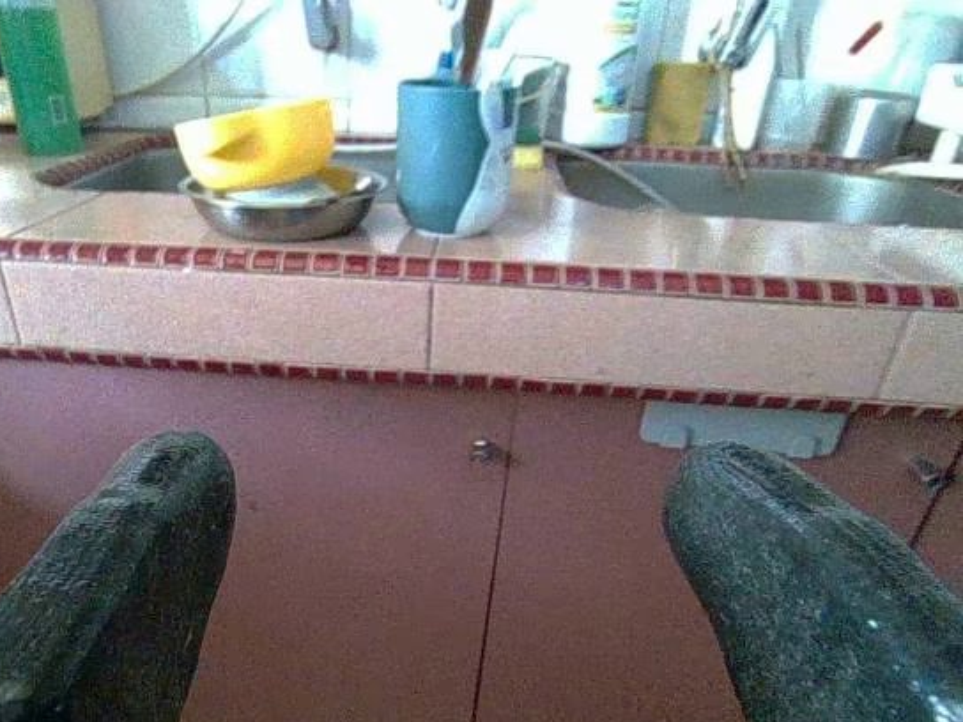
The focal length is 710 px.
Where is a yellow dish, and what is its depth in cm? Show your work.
Location: (268, 145)
Endpoints: (185, 161), (333, 134)
Size in pixels = √((333 - 185)² + (161 - 134)²) = 150 px
Real size ≈ 10.3 cm
Distance = focal length × real size / size in pixels = 710 × 10.3 / 150 = 48.8 cm
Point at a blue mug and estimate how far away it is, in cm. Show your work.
Location: (454, 124)
Endpoints: (397, 156), (510, 160)
Size in pixels = √((510 - 397)² + (160 - 156)²) = 113 px
Real size ≈ 7.5 cm
Distance = focal length × real size / size in pixels = 710 × 7.5 / 113 = 47.1 cm
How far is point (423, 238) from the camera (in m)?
0.487
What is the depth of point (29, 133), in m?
0.718
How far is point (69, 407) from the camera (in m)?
0.580
